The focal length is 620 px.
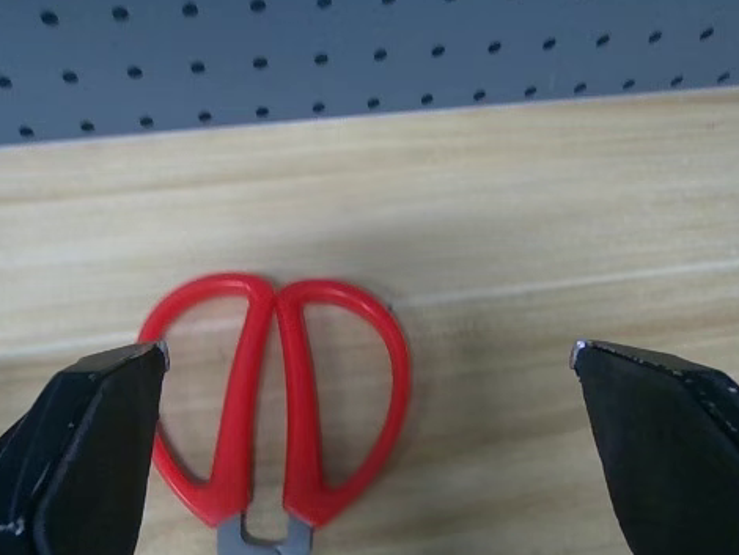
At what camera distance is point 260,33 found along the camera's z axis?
232mm

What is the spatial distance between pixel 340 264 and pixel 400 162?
0.190 ft

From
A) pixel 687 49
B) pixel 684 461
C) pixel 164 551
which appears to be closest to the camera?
pixel 684 461

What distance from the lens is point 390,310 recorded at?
0.222m

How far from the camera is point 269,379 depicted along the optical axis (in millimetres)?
203

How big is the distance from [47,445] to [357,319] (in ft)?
0.515

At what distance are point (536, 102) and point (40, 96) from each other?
211 mm

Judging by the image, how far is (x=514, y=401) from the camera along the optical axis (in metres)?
0.208

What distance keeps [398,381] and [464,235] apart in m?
0.071

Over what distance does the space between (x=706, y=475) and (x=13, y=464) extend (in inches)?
3.10

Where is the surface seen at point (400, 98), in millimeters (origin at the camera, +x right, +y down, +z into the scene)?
(13, -77, 270)

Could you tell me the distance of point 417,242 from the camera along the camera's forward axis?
24.0 centimetres

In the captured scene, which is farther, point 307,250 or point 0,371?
point 307,250

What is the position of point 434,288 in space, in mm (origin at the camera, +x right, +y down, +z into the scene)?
(23, 4, 229)

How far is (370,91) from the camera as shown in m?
0.265

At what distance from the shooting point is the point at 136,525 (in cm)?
8.5

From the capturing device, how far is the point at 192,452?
0.187 meters

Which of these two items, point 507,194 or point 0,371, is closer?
point 0,371

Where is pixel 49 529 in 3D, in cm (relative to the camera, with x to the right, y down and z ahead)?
(-3.3, 2.6, 6.0)

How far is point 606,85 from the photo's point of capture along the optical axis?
0.947ft

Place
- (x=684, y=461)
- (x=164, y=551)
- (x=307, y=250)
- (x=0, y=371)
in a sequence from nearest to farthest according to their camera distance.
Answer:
(x=684, y=461), (x=164, y=551), (x=0, y=371), (x=307, y=250)

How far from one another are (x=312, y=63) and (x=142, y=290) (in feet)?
0.363

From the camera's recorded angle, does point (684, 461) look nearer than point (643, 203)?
Yes
